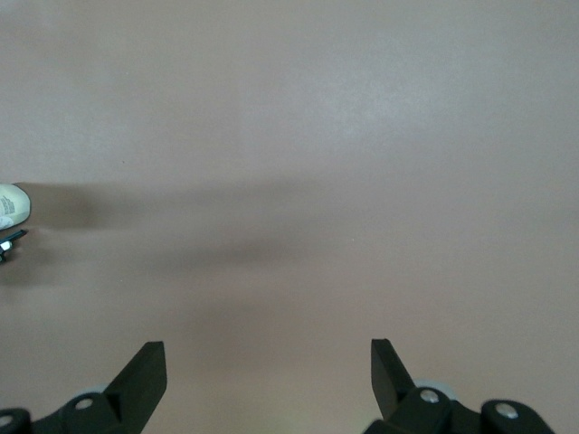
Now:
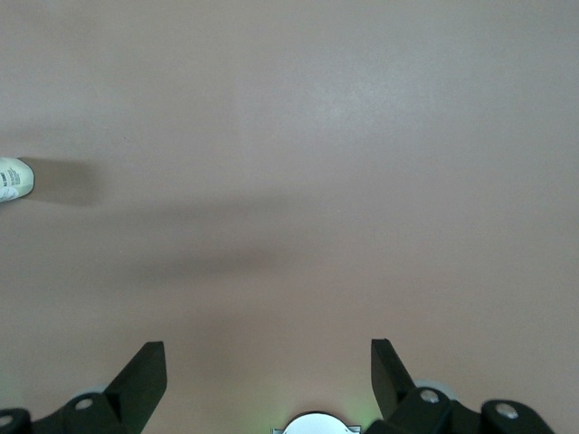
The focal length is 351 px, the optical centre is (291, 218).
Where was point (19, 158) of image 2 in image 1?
[14, 184]
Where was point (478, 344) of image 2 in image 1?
[504, 382]
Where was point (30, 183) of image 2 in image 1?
[26, 211]
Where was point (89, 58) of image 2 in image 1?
[84, 78]
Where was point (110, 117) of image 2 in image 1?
[107, 140]
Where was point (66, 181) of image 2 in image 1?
[63, 207]
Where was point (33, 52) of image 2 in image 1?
[25, 74]
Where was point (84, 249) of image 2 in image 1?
[83, 277]
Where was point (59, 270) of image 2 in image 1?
[57, 299]
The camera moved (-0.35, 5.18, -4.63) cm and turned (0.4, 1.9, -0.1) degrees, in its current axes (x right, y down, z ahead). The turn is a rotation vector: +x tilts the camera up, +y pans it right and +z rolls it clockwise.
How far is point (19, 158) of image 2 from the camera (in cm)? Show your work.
Same point in image 1: (14, 184)
Lens distortion: small
Corrected for the turn = (14, 184) rotated by (-0.4, -1.9, 0.1) degrees = (-5, 185)
Disparity in y = 185 - 158 = 27 px
Pixels from centre = 185 - 218 = -33 px
Depth = (focal length * move down - pixels from centre * move ahead) / disparity = (351 * 5.18 - (-33) * (-4.63)) / 27 = (1818.18 - 152.79) / 27 = 1665.39 / 27 = 61.7 cm
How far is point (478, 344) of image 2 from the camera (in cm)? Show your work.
Same point in image 1: (504, 382)
Lens distortion: small
Corrected for the turn = (504, 382) rotated by (-0.4, -1.9, 0.1) degrees = (489, 382)
Disparity in y = 382 - 344 = 38 px
Pixels from centre = 382 - 218 = 164 px
Depth = (focal length * move down - pixels from centre * move ahead) / disparity = (351 * 5.18 - 164 * (-4.63)) / 38 = (1818.18 - (-759.32)) / 38 = 2577.5 / 38 = 67.8 cm
